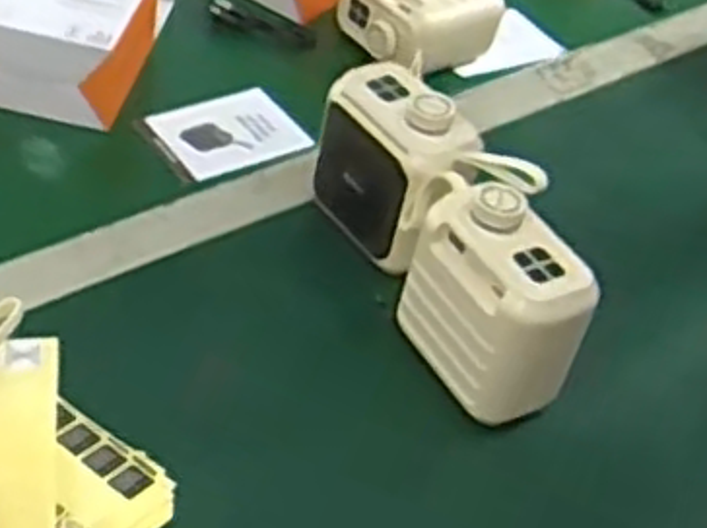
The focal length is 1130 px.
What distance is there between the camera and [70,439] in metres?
0.519

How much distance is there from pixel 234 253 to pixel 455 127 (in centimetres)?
14.1

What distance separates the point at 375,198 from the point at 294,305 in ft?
0.247

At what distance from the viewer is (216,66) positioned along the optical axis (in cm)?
80.7

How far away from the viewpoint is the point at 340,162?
645 mm

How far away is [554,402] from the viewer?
0.598 metres

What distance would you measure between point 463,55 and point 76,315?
0.376 m

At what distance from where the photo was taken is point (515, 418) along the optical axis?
58.5 cm

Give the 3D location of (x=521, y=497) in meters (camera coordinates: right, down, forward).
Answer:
(0.081, 0.113, 0.562)

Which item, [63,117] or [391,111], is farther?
[63,117]

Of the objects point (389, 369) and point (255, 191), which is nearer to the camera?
point (389, 369)

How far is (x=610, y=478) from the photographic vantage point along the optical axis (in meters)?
0.572

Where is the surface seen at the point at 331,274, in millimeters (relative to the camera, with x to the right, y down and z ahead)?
(-13, 6, 640)

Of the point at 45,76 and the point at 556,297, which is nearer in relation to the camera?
the point at 556,297

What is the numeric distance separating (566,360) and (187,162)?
0.276m

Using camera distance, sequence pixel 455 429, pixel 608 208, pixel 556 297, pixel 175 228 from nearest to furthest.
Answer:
pixel 556 297 → pixel 455 429 → pixel 175 228 → pixel 608 208

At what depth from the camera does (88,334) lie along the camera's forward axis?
0.577 meters

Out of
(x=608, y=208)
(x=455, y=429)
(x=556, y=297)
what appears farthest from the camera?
(x=608, y=208)

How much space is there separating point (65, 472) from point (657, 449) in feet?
0.965

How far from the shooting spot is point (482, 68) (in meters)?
0.844

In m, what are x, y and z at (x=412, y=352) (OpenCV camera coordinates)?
(0.031, 0.047, 0.612)

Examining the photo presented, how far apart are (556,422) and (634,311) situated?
3.78 inches

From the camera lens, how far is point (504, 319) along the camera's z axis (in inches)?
20.92
